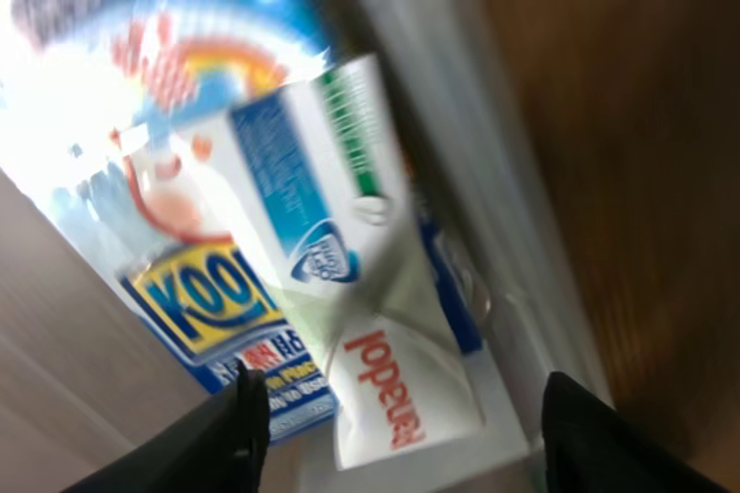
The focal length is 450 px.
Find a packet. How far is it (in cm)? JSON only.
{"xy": [292, 184], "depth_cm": 13.9}
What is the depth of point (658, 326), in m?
0.22
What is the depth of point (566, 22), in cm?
16.1
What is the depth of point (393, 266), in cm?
14.9
